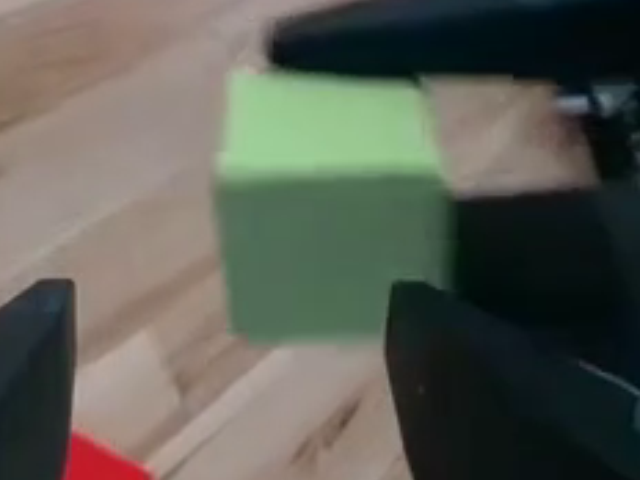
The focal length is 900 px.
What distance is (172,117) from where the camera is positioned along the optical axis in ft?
1.112

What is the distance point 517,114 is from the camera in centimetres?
52.3

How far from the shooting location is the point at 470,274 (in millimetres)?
172

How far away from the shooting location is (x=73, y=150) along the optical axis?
1.001 ft

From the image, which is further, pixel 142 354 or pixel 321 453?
pixel 321 453

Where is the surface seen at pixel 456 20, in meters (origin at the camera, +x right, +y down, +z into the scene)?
(0.021, -0.034, 0.142)

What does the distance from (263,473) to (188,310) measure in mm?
79

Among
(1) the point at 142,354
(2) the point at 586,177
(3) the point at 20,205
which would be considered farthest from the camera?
(2) the point at 586,177

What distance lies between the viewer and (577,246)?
0.177 m

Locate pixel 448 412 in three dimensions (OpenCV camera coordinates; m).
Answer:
(0.012, 0.017, 0.094)

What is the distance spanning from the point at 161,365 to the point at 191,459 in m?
0.040

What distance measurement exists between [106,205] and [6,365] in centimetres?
24.5

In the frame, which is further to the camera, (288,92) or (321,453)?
(321,453)

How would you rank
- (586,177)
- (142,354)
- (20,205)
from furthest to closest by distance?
(586,177), (142,354), (20,205)

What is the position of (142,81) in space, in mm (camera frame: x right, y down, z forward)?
(-67, -60, 327)

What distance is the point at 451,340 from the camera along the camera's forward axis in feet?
0.306

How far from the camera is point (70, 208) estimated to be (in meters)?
0.304

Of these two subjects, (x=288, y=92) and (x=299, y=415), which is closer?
(x=288, y=92)

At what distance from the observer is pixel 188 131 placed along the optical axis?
34.5cm

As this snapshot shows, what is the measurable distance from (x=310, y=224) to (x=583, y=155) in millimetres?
483

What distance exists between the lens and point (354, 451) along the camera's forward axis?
1.366 ft

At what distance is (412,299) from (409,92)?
4.8cm

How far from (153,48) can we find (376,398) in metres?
0.195
